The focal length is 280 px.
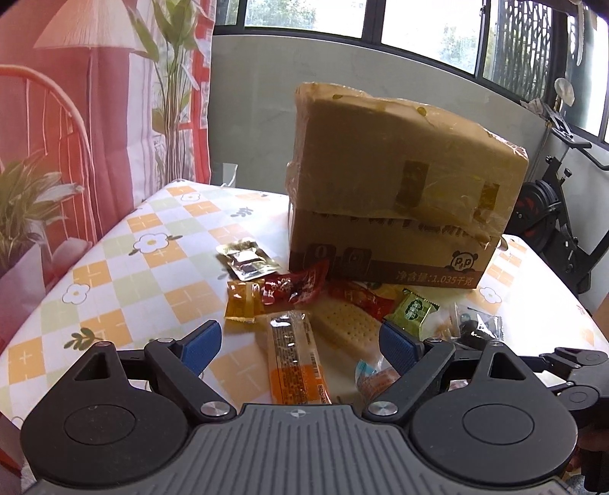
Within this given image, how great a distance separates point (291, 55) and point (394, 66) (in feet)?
1.77

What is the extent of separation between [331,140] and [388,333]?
7.94 inches

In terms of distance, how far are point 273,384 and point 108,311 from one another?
0.21 meters

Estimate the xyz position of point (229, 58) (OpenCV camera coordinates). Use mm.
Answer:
(-351, -1013, 1158)

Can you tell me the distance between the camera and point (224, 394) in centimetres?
21.5

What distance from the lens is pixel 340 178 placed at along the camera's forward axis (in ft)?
0.93

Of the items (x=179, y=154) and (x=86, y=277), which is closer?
(x=86, y=277)

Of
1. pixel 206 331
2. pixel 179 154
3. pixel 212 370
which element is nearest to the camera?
pixel 206 331

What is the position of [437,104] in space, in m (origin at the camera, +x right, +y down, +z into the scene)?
(0.779, -0.858, 1.288)

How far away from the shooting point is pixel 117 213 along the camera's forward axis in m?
0.46

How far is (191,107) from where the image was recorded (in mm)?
646

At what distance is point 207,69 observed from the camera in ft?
2.16

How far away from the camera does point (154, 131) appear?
1.704ft

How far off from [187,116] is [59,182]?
1.435 ft

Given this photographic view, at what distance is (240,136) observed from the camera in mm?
1397

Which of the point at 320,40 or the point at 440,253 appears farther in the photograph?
the point at 320,40

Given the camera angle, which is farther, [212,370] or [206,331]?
[212,370]

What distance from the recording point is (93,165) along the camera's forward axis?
1.181 feet

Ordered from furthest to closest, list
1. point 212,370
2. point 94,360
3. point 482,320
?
point 482,320, point 212,370, point 94,360

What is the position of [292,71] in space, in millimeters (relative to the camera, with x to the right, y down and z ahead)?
(-30, -935, 1217)

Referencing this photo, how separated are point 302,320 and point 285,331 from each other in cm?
2.1

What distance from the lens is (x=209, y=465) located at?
1.59 inches

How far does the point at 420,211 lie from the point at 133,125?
51.8 cm
